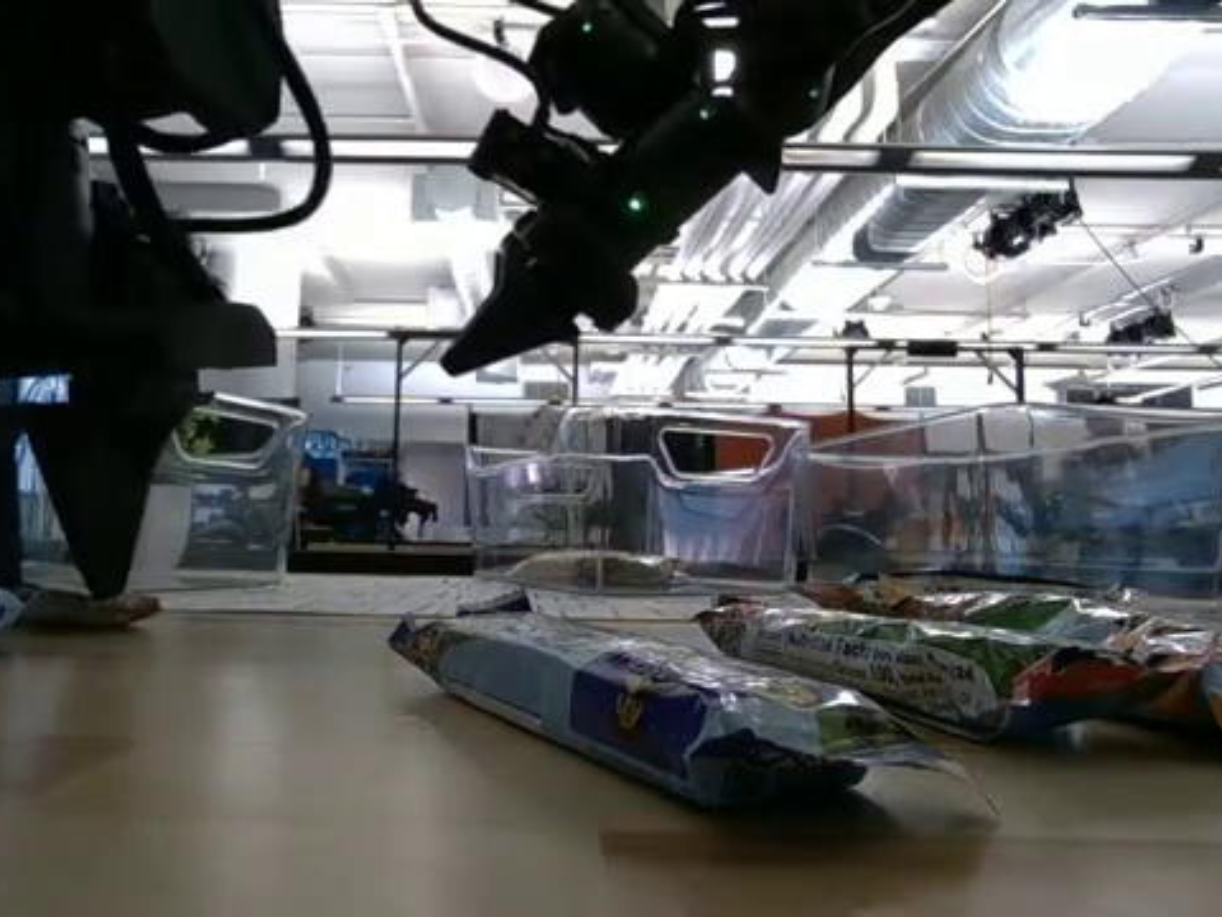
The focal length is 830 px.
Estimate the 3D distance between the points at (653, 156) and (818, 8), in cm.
10.7
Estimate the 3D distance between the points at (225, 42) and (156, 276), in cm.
10.1
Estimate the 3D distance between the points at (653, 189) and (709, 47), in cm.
7.7
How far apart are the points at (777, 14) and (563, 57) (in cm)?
11.7
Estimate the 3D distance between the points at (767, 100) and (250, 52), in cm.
29.5
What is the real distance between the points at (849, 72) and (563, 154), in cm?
16.6
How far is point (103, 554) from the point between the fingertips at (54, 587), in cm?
3.7
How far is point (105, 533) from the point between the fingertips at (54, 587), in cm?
4.2
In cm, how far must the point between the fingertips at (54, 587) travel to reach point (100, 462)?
6.1
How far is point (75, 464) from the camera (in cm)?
26.2
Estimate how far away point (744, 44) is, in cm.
42.7
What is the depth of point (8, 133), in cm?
26.3
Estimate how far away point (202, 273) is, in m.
0.338
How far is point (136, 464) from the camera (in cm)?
28.7
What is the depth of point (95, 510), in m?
0.275
